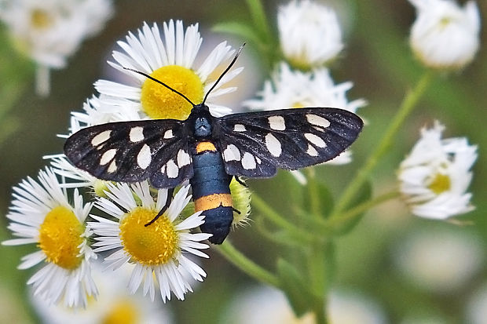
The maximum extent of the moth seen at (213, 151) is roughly 3 cm.
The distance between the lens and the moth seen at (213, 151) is 13 cm.
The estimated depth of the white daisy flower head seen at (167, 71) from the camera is 14 cm.
